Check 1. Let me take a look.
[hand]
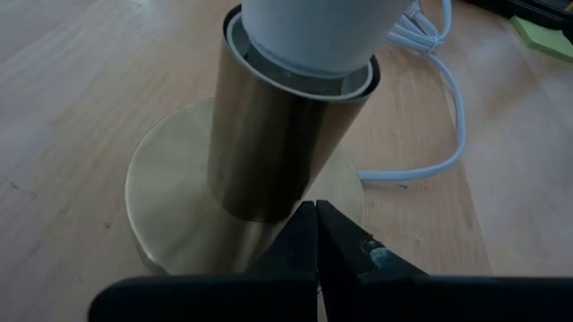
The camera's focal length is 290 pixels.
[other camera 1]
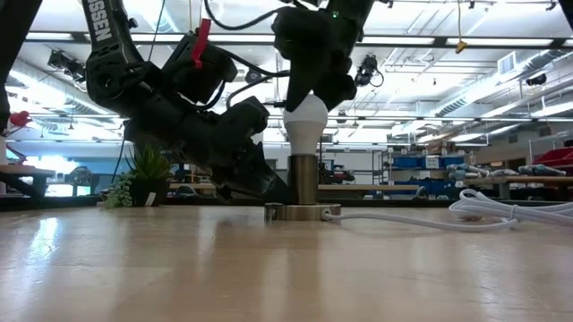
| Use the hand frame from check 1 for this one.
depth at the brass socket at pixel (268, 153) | 7.7 cm |
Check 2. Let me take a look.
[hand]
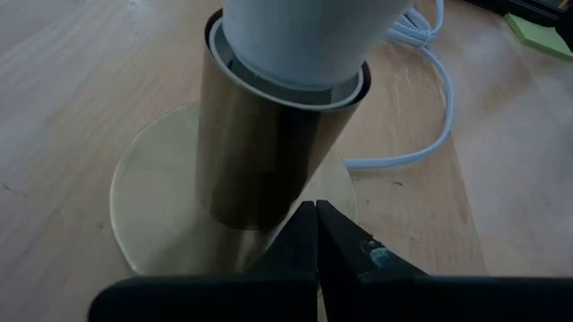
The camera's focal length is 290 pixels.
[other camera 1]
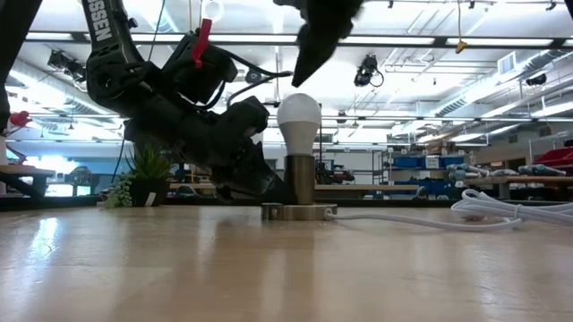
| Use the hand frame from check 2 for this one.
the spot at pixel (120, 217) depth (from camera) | 10.2 cm |
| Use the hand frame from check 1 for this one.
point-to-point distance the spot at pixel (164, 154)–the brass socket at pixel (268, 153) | 5.9 cm |
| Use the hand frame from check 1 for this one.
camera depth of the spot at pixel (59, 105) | 13.1 cm |
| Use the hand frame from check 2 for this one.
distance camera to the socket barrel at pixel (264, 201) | 9.0 cm |
